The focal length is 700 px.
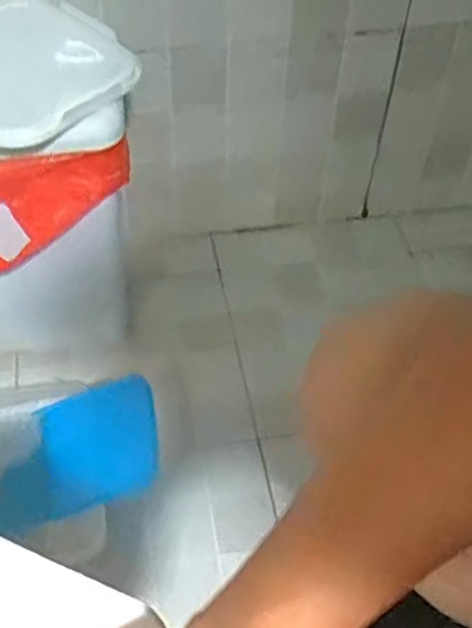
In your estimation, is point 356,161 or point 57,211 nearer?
point 57,211

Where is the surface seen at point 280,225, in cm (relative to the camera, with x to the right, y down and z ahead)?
(6.9, -13.5, 113.6)

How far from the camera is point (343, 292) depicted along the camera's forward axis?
3.299 feet

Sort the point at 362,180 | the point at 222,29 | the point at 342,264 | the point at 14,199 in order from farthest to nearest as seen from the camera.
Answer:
the point at 362,180, the point at 342,264, the point at 222,29, the point at 14,199

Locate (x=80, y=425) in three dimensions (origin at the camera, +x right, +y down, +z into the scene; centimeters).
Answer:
(-18.2, 13.1, 80.7)

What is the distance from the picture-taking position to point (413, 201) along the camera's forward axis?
1.18 m

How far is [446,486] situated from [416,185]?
895 mm

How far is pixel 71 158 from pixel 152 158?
0.936 feet

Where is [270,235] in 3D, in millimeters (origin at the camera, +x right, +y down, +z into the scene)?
(52, -118, 1113)

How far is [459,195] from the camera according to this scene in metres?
1.16

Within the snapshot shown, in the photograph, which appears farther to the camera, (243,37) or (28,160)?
(243,37)

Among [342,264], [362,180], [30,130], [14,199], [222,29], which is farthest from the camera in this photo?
[362,180]

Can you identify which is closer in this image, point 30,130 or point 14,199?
point 30,130

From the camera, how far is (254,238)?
1.10 metres

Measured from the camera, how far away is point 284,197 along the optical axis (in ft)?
3.68

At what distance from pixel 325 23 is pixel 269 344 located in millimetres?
407

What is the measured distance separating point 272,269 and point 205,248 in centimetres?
11.3

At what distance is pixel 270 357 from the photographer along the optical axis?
97.3 centimetres

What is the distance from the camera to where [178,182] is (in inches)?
41.35

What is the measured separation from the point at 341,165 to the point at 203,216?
219 millimetres

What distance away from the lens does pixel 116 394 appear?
0.81m

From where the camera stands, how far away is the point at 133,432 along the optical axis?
788 millimetres

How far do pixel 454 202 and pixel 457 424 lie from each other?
905 millimetres
